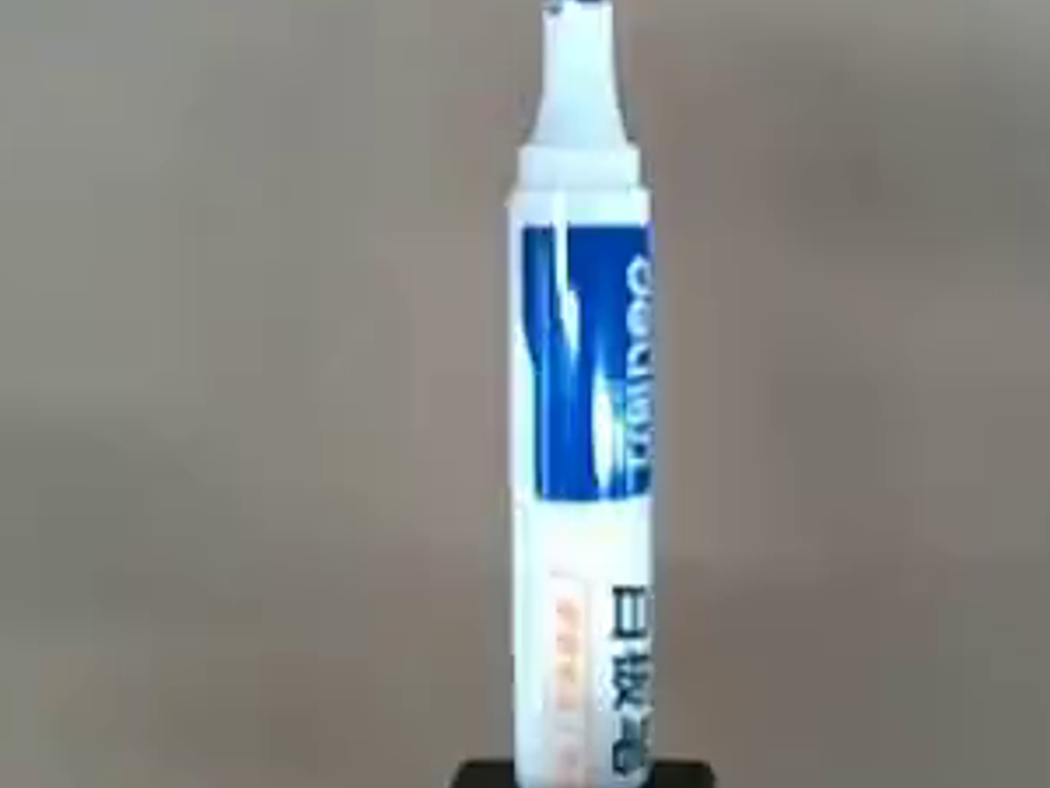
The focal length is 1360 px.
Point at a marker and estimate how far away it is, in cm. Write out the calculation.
Position in the image: (579, 267)
Endpoints: (515, 566), (648, 565)
Size in the image = sqrt((648 - 515)**2 + (566 - 565)**2) = 133 px
Physical size ~ 1.3 cm
Distance from the camera = focal length * physical size / size in the image = 1360 * 1.3 / 133 = 13.3 cm
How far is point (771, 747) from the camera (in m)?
0.258
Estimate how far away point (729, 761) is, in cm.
25.8
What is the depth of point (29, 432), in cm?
22.7
